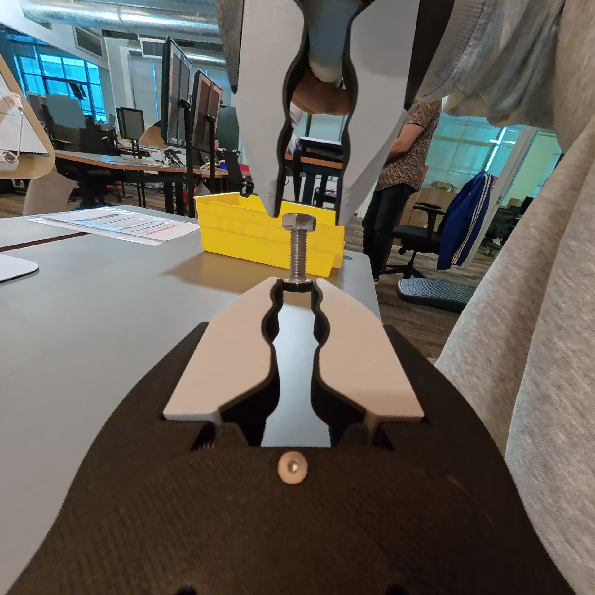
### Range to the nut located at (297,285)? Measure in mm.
Maybe 134 mm.

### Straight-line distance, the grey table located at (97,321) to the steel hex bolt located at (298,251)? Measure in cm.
About 26.4 cm apart.

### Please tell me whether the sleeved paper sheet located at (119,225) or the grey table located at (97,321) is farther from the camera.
I think the sleeved paper sheet.

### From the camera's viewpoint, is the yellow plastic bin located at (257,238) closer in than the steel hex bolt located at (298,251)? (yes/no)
No.

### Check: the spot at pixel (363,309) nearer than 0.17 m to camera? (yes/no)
Yes.

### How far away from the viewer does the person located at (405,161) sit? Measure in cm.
The person located at (405,161) sits about 188.9 cm away.

